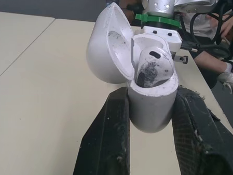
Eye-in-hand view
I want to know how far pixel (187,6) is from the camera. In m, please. Roughly 0.318 m from the viewpoint.
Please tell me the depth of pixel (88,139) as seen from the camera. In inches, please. Its depth is about 2.6 in.
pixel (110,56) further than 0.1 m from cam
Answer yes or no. No
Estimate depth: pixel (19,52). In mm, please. Pixel (19,52) sits about 454 mm away.
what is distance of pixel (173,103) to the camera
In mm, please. Its depth is about 80 mm.
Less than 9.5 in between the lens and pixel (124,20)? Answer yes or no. Yes
